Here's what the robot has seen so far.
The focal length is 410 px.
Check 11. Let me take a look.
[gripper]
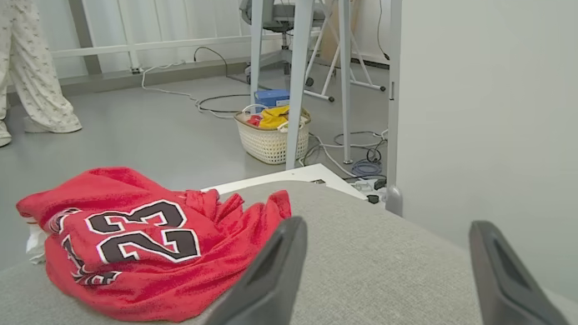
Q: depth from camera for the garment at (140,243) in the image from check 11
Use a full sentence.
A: Looking through the camera, the garment at (140,243) in the image from check 11 is about 38.8 cm away.
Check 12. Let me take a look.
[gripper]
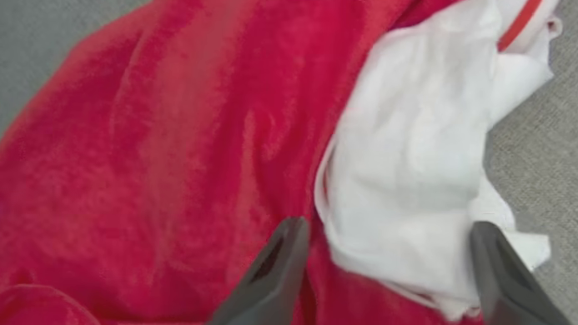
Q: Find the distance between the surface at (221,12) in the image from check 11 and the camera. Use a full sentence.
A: Looking through the camera, the surface at (221,12) in the image from check 11 is about 320.4 cm away.
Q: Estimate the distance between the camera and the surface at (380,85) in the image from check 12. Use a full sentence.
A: The surface at (380,85) in the image from check 12 lies at roughly 10.1 cm from the camera.
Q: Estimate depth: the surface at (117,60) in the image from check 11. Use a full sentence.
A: The picture puts the surface at (117,60) in the image from check 11 at a depth of 298.6 cm.
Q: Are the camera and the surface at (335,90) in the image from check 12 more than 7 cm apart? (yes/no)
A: Yes
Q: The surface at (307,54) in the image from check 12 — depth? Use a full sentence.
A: The surface at (307,54) in the image from check 12 lies at roughly 12.2 cm from the camera.
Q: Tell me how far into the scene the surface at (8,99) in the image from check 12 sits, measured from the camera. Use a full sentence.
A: The range from the camera to the surface at (8,99) in the image from check 12 is 21.5 cm.
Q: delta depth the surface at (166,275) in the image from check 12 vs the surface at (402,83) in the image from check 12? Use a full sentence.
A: Behind the surface at (402,83) in the image from check 12, at a greater camera distance, sits the surface at (166,275) in the image from check 12, by 4.3 cm.
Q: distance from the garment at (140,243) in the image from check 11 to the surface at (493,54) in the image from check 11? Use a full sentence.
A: The garment at (140,243) in the image from check 11 and the surface at (493,54) in the image from check 11 sit about 50.2 cm from each other.
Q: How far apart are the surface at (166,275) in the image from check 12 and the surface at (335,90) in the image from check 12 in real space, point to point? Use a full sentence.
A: The surface at (335,90) in the image from check 12 lies at a distance from the surface at (166,275) in the image from check 12 of about 8.0 cm.
